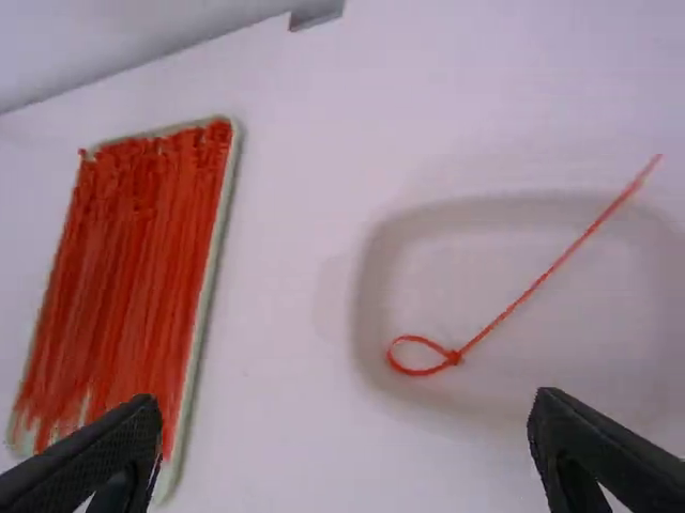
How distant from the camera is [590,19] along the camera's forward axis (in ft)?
0.977

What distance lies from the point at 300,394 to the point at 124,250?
0.268 m

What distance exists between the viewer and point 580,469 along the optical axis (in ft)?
0.255

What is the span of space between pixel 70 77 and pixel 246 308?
538 millimetres

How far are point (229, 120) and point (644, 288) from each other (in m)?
0.383

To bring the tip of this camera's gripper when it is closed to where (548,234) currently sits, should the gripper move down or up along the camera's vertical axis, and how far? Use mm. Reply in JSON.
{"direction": "up", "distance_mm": 52}

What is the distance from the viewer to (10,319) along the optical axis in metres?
0.534

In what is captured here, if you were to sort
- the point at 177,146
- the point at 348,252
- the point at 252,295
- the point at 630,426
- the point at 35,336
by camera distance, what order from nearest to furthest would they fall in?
1. the point at 630,426
2. the point at 348,252
3. the point at 252,295
4. the point at 177,146
5. the point at 35,336

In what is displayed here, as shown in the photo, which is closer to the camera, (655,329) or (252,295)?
(655,329)

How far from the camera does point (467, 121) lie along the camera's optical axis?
0.320 m

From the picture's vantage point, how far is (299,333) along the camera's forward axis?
0.337 m

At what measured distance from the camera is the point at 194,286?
390mm

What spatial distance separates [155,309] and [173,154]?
6.76 inches

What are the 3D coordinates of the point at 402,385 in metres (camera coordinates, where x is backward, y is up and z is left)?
(-0.289, -0.085, -0.041)

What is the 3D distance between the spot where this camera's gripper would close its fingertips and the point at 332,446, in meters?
0.228

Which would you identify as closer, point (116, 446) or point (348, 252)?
point (116, 446)

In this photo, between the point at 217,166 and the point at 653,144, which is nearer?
the point at 653,144

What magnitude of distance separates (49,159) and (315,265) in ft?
1.635

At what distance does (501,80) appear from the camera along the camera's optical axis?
0.316m

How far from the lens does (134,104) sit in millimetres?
540

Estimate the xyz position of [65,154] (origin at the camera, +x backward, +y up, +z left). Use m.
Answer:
(-0.584, 0.151, 0.391)

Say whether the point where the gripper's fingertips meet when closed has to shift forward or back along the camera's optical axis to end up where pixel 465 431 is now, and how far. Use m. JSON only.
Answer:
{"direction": "forward", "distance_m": 0.168}

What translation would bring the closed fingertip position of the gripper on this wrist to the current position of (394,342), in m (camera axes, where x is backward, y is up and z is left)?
(-0.203, -0.023, -0.035)

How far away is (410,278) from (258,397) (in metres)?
0.156

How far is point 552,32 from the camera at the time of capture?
1.009 feet

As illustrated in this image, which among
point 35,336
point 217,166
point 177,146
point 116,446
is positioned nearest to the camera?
point 116,446

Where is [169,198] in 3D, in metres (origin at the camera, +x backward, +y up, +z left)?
(-0.441, 0.067, 0.184)
